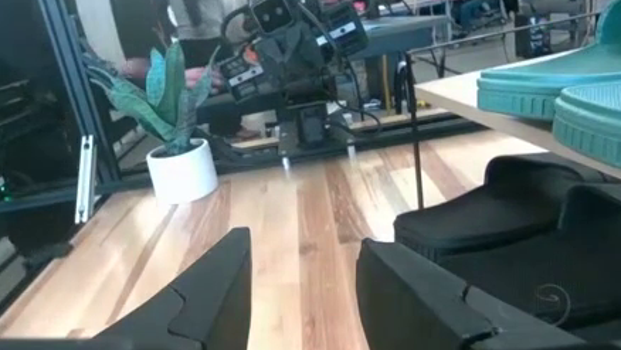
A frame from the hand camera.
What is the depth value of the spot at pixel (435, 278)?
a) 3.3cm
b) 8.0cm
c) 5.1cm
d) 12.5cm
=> b)
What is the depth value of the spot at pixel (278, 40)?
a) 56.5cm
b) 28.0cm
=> a)
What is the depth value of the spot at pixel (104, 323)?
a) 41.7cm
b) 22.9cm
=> a)
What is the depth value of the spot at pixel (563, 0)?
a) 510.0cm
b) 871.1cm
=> a)
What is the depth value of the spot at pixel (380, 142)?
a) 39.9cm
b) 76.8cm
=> b)
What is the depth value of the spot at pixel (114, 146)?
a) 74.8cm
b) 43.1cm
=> a)
